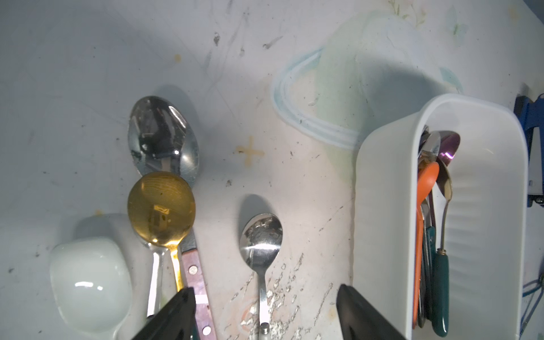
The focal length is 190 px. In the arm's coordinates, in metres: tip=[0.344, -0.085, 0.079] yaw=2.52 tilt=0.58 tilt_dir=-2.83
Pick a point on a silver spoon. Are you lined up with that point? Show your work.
Silver spoon: pixel (261, 237)
Spot straight below the gripper: (240, 248)
Offset right in the image: about 0.013 m
Offset up in the image: about 0.009 m
Image right, in the arm's axes = (cos(yaw), sin(yaw)) = (cos(2.52), sin(2.52)) = (-0.813, 0.582)
Image up, in the arm's axes = (-sin(yaw), cos(yaw)) = (-0.582, -0.813)
Move = offset right * image right + offset up * image up = 0.013 * (-0.813, 0.582) + 0.009 * (-0.582, -0.813) = (-0.016, 0.000) m
Target = tip + move = (0.344, -0.085) + (-0.016, 0.000) = (0.328, -0.085) m
Distance to move = sqrt((-0.016)^2 + 0.000^2) = 0.016 m
Lined up (within 0.02 m)? 0.016 < 0.02, so yes
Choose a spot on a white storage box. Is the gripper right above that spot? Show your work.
White storage box: pixel (488, 167)
Spot straight below the gripper: (240, 248)
Offset right in the image: about 0.259 m
Offset up in the image: about 0.061 m
Image right, in the arm's axes = (cos(yaw), sin(yaw)) = (cos(2.52), sin(2.52)) = (-0.813, 0.582)
Image up, in the arm's axes = (-sin(yaw), cos(yaw)) = (-0.582, -0.813)
Move = offset right * image right + offset up * image up = 0.259 * (-0.813, 0.582) + 0.061 * (-0.582, -0.813) = (-0.246, 0.101) m
Target = tip + move = (0.344, -0.085) + (-0.246, 0.101) = (0.098, 0.016) m
Distance to move = sqrt((-0.246)^2 + 0.101^2) = 0.266 m
Lined up (within 0.02 m)? 0.266 >= 0.02, so no
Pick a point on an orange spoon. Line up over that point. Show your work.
Orange spoon: pixel (427, 176)
Spot straight below the gripper: (240, 248)
Offset right in the image: about 0.184 m
Offset up in the image: about 0.052 m
Image right, in the arm's axes = (cos(yaw), sin(yaw)) = (cos(2.52), sin(2.52)) = (-0.813, 0.582)
Image up, in the arm's axes = (-sin(yaw), cos(yaw)) = (-0.582, -0.813)
Move = offset right * image right + offset up * image up = 0.184 * (-0.813, 0.582) + 0.052 * (-0.582, -0.813) = (-0.180, 0.065) m
Target = tip + move = (0.344, -0.085) + (-0.180, 0.065) = (0.164, -0.020) m
Distance to move = sqrt((-0.180)^2 + 0.065^2) = 0.191 m
Lined up already (within 0.02 m)? 0.191 >= 0.02, so no
